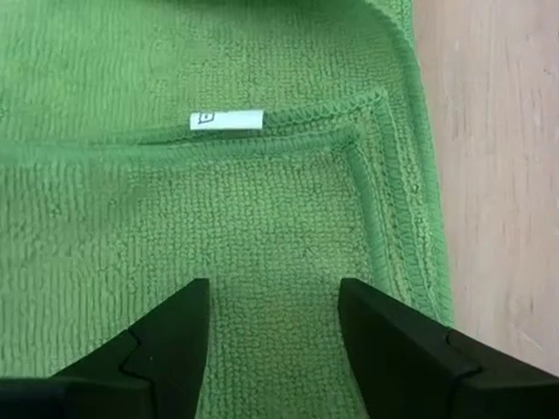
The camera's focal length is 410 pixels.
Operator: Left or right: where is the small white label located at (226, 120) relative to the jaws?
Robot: left
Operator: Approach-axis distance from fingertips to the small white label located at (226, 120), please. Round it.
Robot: 1 inch
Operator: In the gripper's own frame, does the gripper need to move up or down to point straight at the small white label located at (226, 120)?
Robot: up
